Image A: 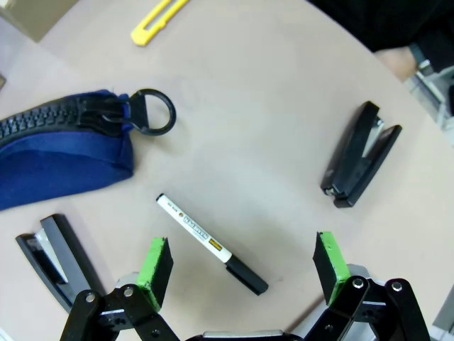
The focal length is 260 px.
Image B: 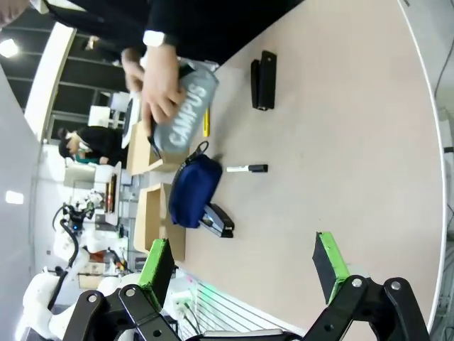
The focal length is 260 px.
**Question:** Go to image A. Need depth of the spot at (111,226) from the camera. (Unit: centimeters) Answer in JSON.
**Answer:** {"estimate_cm": 23.2}

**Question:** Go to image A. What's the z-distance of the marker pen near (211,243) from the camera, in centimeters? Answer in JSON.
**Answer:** {"estimate_cm": 23.4}

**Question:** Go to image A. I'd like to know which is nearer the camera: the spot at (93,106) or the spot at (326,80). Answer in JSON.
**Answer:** {"estimate": "spot at (93,106)"}

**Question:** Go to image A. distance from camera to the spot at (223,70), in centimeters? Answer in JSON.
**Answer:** {"estimate_cm": 26.0}

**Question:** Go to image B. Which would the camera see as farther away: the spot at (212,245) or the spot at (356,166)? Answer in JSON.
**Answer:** {"estimate": "spot at (212,245)"}

